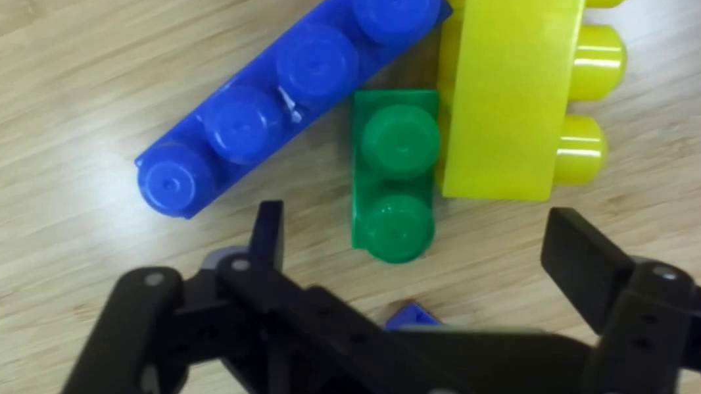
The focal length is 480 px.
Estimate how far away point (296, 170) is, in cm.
20.3
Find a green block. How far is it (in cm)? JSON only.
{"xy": [393, 113], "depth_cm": 15.9}
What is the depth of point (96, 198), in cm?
20.8
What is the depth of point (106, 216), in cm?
21.1
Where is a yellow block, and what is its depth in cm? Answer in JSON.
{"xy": [528, 60], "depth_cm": 15.8}
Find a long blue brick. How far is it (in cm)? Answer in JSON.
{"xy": [381, 11], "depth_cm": 14.6}
